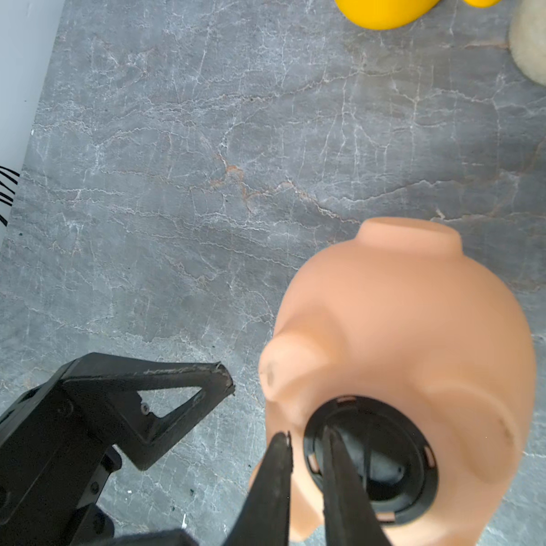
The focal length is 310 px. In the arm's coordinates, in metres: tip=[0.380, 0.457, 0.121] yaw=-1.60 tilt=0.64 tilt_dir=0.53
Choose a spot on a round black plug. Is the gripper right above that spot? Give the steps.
Round black plug: pixel (379, 462)
Going straight down, the gripper lands at: (317, 433)
Offset right in the image ≈ 0.020 m
Offset up in the image ≈ -0.006 m
Image right, in the arm's axes = (cos(yaw), sin(yaw)) = (cos(-1.60), sin(-1.60)) = (-0.029, -1.000)
Image up, in the arm's axes = (-sin(yaw), cos(yaw)) = (1.000, -0.029)
Move = offset right * image right + offset up * image up = 0.020 * (-0.029, -1.000) + (-0.006) * (1.000, -0.029) = (-0.007, -0.020) m
Target = tip + move = (0.380, 0.457) + (-0.007, -0.020) = (0.373, 0.437) m
Length of the move = sqrt((-0.007)^2 + (-0.020)^2) = 0.021 m
Lined up (within 0.02 m)? 0.021 >= 0.02, so no
